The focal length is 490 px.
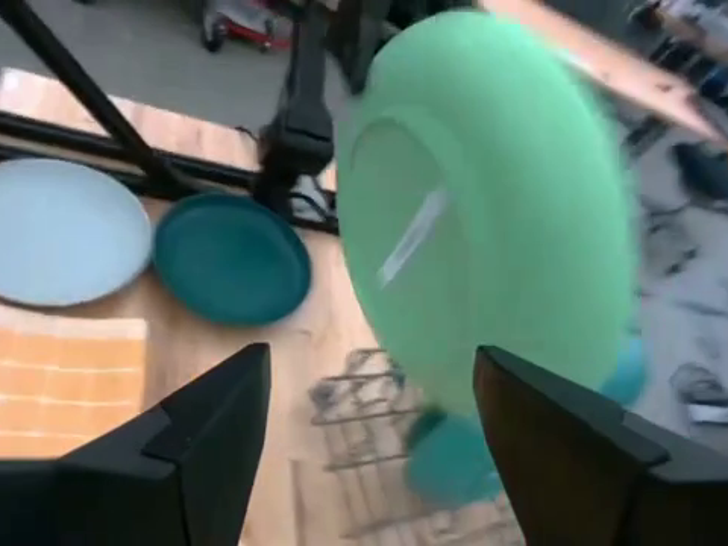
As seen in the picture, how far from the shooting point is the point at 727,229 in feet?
13.735

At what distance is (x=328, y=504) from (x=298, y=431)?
0.256ft

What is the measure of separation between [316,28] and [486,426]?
0.620m

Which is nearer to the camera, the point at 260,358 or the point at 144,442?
the point at 144,442

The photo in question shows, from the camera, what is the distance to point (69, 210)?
51.6cm

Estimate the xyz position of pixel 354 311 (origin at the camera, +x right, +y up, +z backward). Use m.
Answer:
(-0.015, -0.052, -0.656)

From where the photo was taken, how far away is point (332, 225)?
71.5 cm

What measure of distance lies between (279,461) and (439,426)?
176 mm

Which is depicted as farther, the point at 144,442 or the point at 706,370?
the point at 706,370

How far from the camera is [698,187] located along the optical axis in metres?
3.068

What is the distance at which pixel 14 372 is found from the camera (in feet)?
1.331

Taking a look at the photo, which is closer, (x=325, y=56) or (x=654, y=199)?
(x=325, y=56)

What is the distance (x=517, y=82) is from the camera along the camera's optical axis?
0.232 meters

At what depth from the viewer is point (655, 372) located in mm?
2469

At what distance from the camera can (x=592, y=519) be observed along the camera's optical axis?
0.223 ft

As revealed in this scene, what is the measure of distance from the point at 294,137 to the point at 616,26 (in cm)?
323.9

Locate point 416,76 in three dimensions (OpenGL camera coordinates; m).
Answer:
(0.028, 0.107, -0.270)
